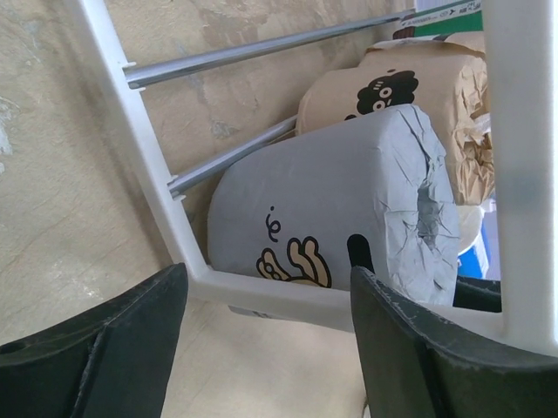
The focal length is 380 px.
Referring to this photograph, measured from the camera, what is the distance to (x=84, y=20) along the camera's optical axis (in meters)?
0.164

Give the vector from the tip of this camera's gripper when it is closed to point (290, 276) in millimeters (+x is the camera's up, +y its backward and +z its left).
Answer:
(-8, -38, -10)

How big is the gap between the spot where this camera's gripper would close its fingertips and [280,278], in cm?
4.4

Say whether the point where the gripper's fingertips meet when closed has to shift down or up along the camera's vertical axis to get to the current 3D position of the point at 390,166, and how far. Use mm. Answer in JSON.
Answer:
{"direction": "up", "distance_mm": 44}

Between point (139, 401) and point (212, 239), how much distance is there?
0.126m

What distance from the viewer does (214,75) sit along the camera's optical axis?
0.851 ft

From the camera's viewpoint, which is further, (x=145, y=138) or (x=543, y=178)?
(x=145, y=138)

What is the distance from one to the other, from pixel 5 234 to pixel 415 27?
0.435 meters

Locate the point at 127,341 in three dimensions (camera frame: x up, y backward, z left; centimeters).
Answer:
(-3.3, -9.3, 3.7)

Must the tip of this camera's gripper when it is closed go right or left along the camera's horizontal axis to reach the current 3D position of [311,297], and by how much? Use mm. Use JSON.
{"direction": "right", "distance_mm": 19}

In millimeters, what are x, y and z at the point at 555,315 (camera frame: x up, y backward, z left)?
(-30, -103, -78)

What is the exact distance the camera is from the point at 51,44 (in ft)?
0.588

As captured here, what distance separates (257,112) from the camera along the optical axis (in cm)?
29.4

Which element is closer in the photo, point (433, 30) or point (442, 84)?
point (442, 84)

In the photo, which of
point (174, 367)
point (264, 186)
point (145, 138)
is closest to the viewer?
point (145, 138)

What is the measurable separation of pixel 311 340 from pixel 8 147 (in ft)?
0.937

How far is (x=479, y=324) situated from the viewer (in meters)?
0.122

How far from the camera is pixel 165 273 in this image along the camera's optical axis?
0.424 feet

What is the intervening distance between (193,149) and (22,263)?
0.115 metres

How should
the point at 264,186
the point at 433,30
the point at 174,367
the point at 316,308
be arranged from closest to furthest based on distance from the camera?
the point at 316,308 → the point at 264,186 → the point at 174,367 → the point at 433,30

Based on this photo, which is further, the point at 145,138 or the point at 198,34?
the point at 198,34

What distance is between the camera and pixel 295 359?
13.20 inches

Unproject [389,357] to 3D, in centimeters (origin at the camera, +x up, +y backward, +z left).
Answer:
(-3.7, -9.2, -2.7)

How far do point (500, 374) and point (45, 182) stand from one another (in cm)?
19.3

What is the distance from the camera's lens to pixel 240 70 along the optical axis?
0.915 ft

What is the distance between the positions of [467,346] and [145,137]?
0.532ft

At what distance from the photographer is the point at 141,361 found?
0.101 m
